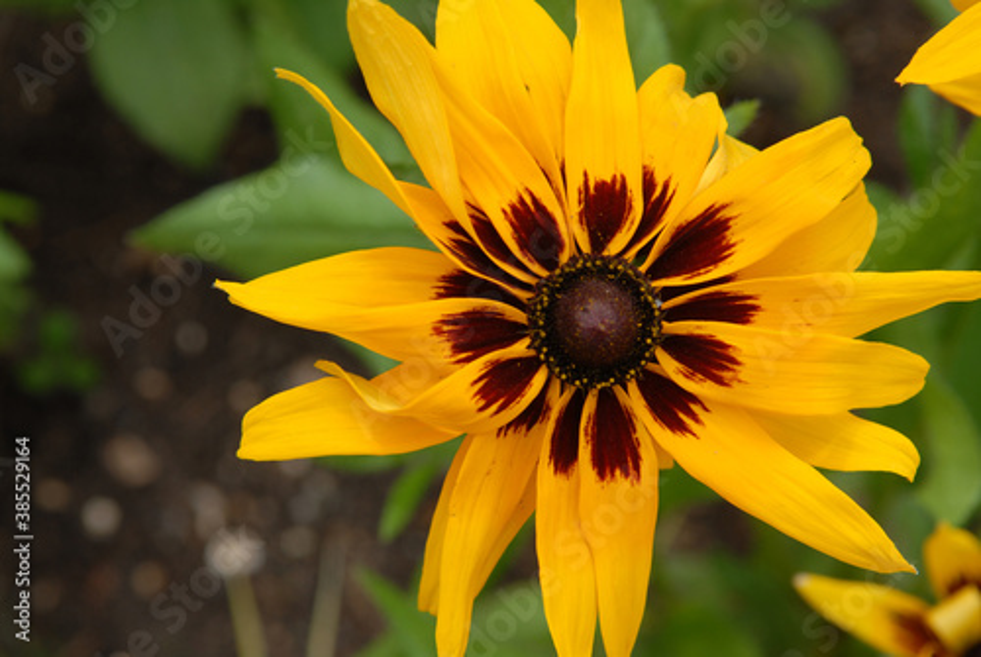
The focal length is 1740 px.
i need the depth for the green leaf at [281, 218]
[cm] 31 cm
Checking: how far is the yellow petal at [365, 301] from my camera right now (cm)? 25 cm
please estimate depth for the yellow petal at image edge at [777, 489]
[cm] 24 cm
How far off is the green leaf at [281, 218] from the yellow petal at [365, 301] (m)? 0.07 m
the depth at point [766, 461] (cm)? 25 cm
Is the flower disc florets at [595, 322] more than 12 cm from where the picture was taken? Yes
